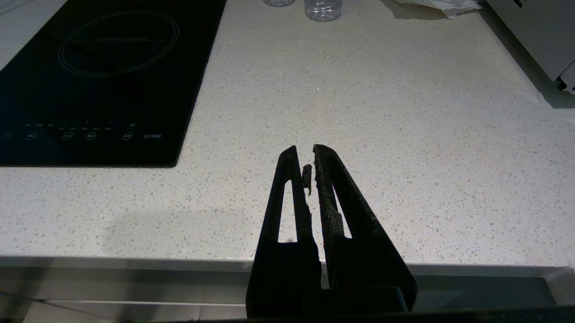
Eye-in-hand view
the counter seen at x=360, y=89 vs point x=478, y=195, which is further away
counter seen at x=360, y=89

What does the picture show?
A black two-fingered gripper is held over a pale speckled counter with a black cooktop on the left and clear items at the back.

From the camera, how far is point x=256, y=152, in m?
0.333

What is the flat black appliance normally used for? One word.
Cooking

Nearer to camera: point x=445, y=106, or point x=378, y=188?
point x=378, y=188

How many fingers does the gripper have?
Two fingers

